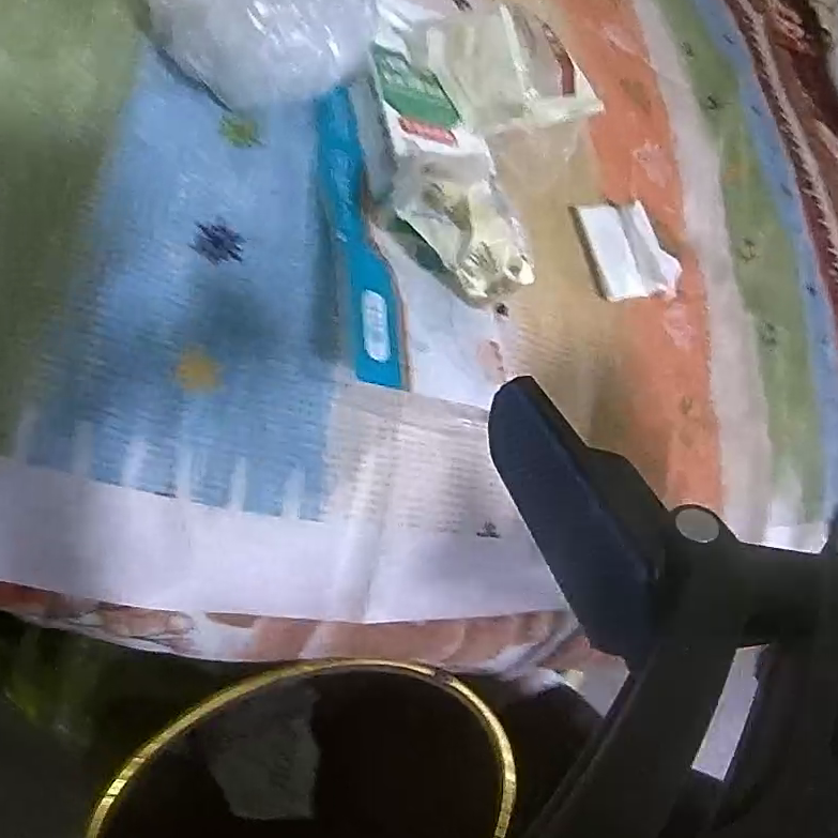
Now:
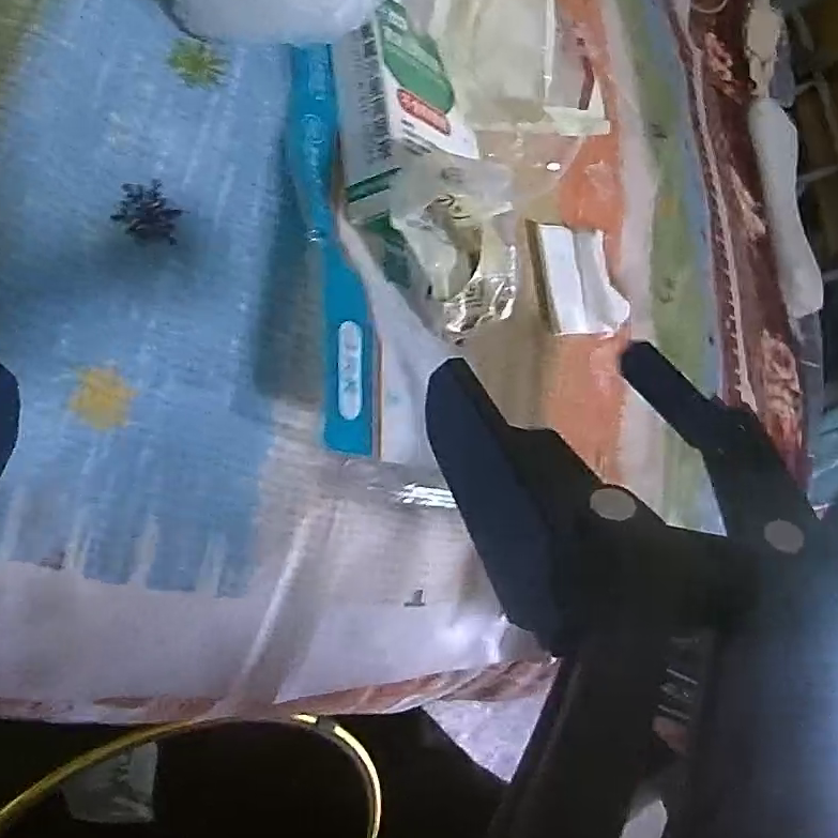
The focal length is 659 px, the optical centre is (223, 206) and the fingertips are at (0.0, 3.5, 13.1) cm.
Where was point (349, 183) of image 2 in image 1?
[375, 195]
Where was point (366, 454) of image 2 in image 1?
[399, 387]
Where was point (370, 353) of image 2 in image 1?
[394, 314]
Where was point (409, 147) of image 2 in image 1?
[414, 159]
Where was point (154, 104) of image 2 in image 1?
[213, 165]
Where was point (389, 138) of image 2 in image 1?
[394, 155]
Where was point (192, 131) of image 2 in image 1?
[244, 179]
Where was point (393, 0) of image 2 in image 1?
[390, 50]
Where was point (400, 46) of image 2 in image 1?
[400, 84]
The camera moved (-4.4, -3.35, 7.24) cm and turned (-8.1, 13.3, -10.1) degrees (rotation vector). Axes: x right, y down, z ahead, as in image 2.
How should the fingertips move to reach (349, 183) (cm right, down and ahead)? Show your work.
In image 1: (375, 195)
Lens distortion: small
Corrected for the turn = (375, 195) rotated by (8.1, -13.3, 10.1) degrees = (228, 116)
Parallax in x = 228 − 349 = -121 px
Pixels from centre = 228 − 223 = 5 px
Depth = (focal length × move right − pixels from centre × move ahead) / parallax = (659 × (-4.4) − 5 × 7.24) / (-121) = (-2899.6 − 36.2) / (-121) = -2935.8 / (-121) = 24.3 cm
Right of the camera = (x − centre x) × depth / focal length = (349 − 223) × 24.3 / 659 = 4.6 cm
Down from the camera = (y − centre y) × depth / focal length = (183 − 206) × 24.3 / 659 = -0.8 cm
Offset = (right, down, depth) − fingertips = (4.6, -0.8, 24.3) − (0.0, 3.5, 13.1) = (4.6, -4.3, 11.2) cm
If I closed now, would that point be between the fingertips? no
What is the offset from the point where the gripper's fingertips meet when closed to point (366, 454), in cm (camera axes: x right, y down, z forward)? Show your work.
In image 1: (399, 387)
Lens distortion: large, but it has little effect on this depth
Corrected for the turn = (399, 387) rotated by (8.1, -13.3, 10.1) degrees = (216, 300)
Parallax in y = 300 − 454 = -154 px
Pixels from centre = 300 − 206 = 94 px
Depth = (focal length × move down − pixels from centre × move ahead) / parallax = (659 × (-3.35) − 94 × 7.24) / (-154) = (-2207.65 − 680.56) / (-154) = -2888.21 / (-154) = 18.8 cm
Right of the camera ≈ 4.4 cm
Down from the camera ≈ 7.6 cm
Offset = (right, down, depth) − fingertips = (4.4, 7.6, 18.8) − (0.0, 3.5, 13.1) = (4.4, 4.1, 5.7) cm
If I closed now, would that point be between the fingertips? no
